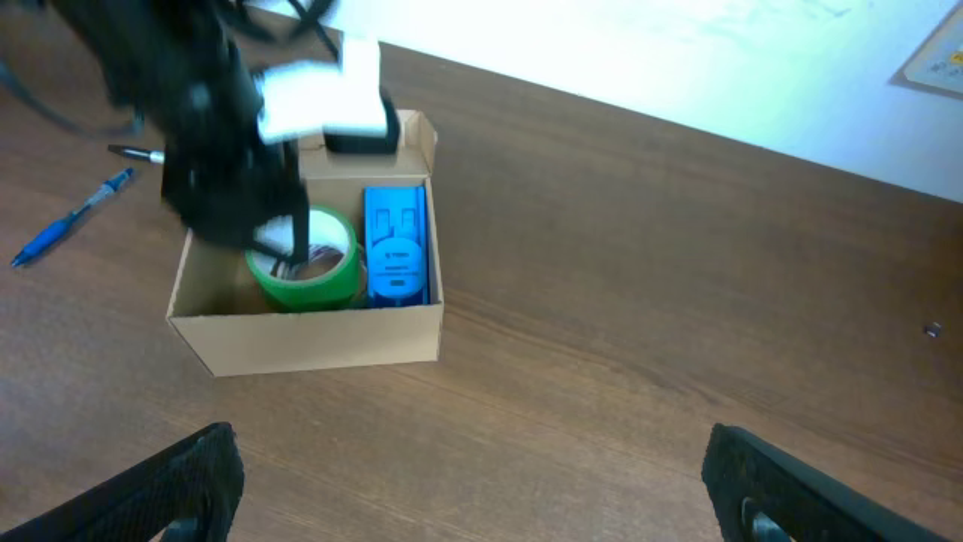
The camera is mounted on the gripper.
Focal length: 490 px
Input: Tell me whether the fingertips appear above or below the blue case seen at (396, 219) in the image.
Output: The fingertips appear below the blue case seen at (396, 219) in the image.
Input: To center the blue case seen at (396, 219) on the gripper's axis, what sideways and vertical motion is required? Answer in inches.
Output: Aligning the claw with the blue case seen at (396, 219) in the gripper's frame takes 2.9 inches to the left and 2.7 inches down.
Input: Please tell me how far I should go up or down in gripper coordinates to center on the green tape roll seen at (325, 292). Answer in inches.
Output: The TCP, moving up or down in the gripper's frame to center on the green tape roll seen at (325, 292), needs to go 4.4 inches down.
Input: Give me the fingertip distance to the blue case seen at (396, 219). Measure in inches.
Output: The blue case seen at (396, 219) is 14.0 inches away.
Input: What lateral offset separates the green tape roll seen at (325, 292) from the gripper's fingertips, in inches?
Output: 4.9 inches to the left.
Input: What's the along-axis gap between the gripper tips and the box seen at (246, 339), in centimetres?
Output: 23.6 centimetres in the pointing direction.
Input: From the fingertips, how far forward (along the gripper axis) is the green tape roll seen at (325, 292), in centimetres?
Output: 28.1 centimetres.
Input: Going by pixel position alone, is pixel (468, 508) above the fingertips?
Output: No.
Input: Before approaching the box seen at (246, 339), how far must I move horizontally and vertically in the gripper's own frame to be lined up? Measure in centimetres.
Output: The alignment correction needed for the box seen at (246, 339) in gripper coordinates is 17.5 centimetres to the left and 12.8 centimetres down.
